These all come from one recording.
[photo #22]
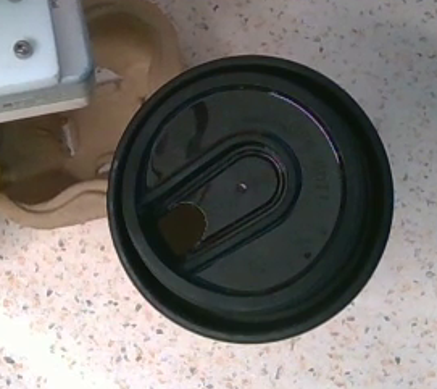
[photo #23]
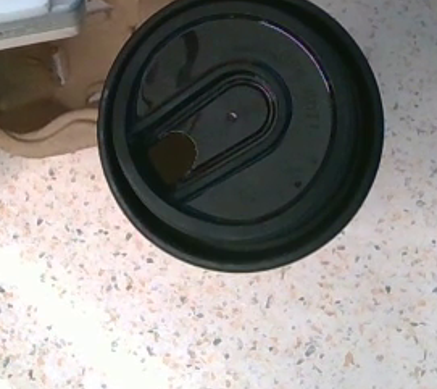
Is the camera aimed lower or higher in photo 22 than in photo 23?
higher

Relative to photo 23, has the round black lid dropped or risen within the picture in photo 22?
dropped

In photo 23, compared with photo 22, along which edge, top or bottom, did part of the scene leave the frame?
top

